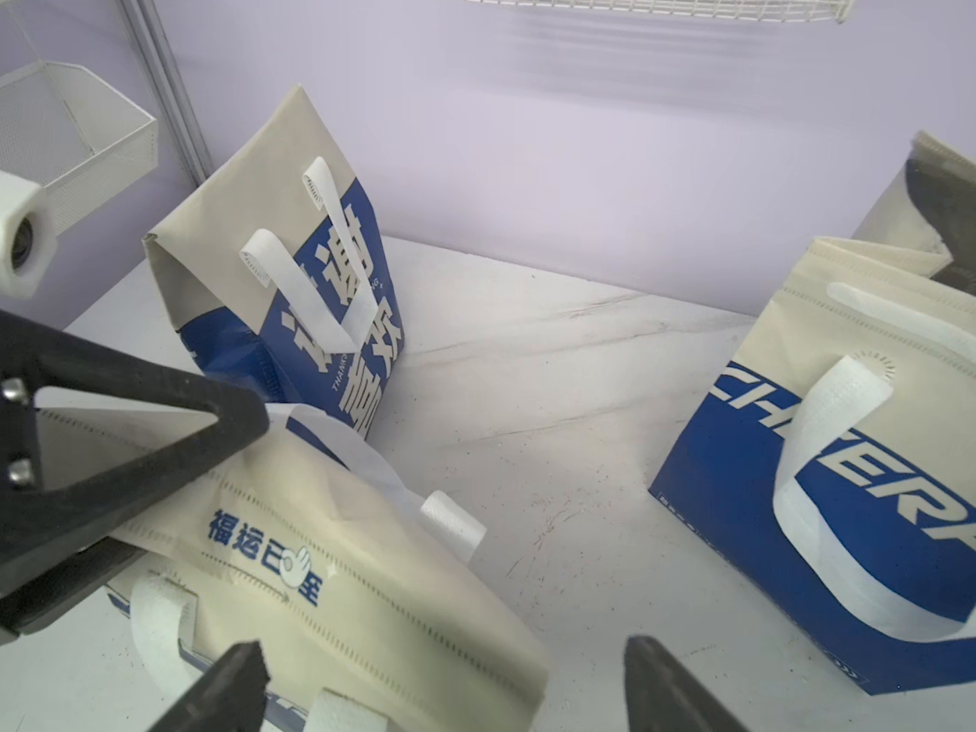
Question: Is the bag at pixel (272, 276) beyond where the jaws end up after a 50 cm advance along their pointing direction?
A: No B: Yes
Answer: A: No

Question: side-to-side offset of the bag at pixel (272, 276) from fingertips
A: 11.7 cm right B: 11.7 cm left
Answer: B: 11.7 cm left

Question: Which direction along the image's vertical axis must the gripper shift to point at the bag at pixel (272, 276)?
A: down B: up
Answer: B: up

